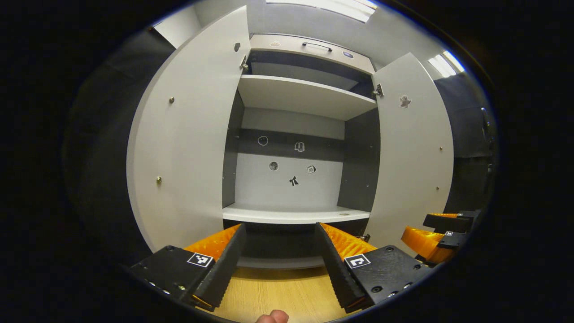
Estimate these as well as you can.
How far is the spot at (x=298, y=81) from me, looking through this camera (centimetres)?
26 cm
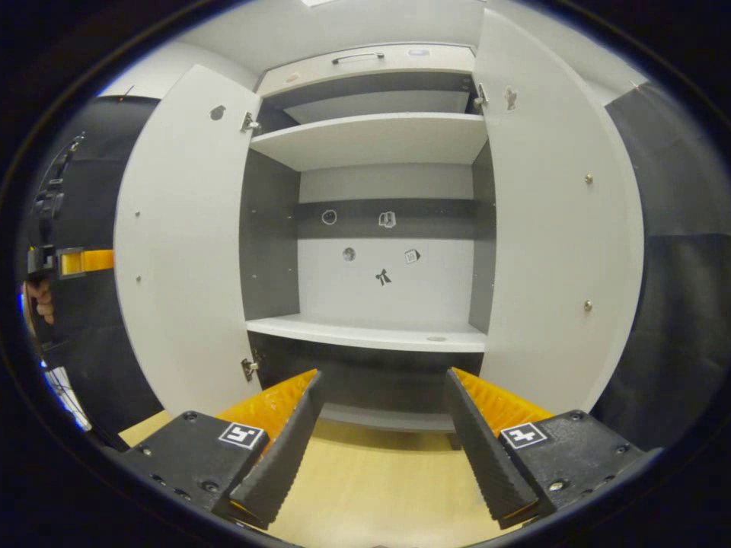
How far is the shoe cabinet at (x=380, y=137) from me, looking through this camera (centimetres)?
43 cm
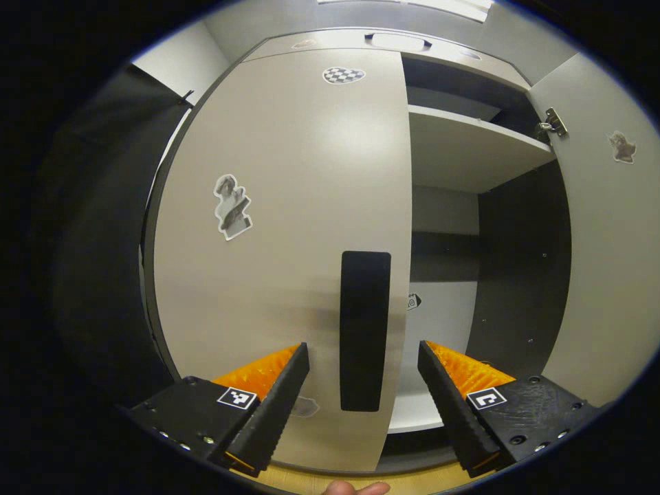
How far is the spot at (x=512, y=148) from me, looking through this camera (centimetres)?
19 cm
